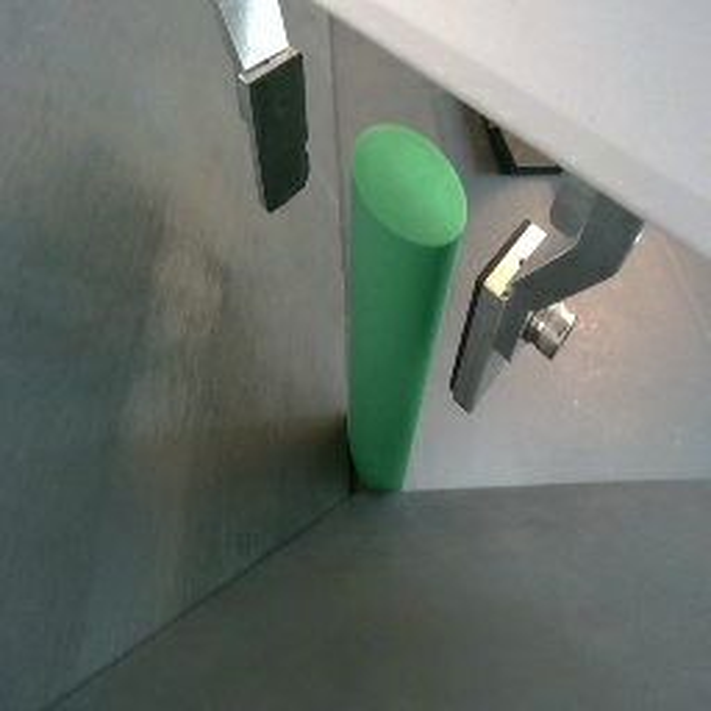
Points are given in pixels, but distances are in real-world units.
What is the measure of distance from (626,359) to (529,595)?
7.23 inches

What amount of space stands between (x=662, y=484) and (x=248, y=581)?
0.224 m

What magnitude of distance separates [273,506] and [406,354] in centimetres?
8.8

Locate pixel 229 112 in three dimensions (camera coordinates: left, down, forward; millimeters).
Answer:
(72, -111, 264)

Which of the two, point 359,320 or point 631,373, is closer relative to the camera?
point 359,320

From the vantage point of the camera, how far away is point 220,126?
9.99 inches

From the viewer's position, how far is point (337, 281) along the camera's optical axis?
0.289m

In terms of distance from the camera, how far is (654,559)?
172 millimetres

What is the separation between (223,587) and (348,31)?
435 mm

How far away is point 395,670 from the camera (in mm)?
126

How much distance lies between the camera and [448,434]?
258 mm

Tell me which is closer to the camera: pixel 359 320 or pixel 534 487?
pixel 359 320

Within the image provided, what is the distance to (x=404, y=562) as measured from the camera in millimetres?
175

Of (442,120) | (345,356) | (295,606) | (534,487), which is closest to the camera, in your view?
(295,606)

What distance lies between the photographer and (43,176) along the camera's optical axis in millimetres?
166

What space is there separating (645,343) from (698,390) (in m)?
0.036

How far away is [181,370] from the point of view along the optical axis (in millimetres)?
182

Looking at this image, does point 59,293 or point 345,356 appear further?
point 345,356

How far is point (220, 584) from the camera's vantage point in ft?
0.542

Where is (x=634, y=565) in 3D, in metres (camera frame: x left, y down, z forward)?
(-0.114, 0.062, 0.170)

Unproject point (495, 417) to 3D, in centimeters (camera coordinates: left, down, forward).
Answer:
(-9.0, 2.9, 26.3)

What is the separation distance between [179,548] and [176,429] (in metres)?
0.035

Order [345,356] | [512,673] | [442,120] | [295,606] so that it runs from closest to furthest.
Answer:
[512,673] → [295,606] → [345,356] → [442,120]
